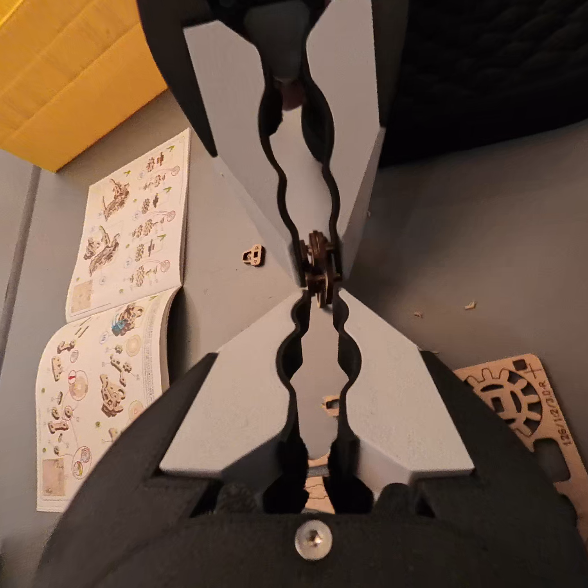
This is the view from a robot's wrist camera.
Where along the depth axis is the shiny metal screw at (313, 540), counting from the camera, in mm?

50 millimeters.

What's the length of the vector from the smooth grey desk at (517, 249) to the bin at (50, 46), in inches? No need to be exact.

15 inches.

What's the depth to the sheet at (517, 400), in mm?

117 millimeters.

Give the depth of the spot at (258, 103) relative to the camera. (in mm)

127 millimeters.

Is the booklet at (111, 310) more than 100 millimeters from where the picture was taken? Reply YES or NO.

YES.

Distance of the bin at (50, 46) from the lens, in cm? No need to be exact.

30 centimeters.

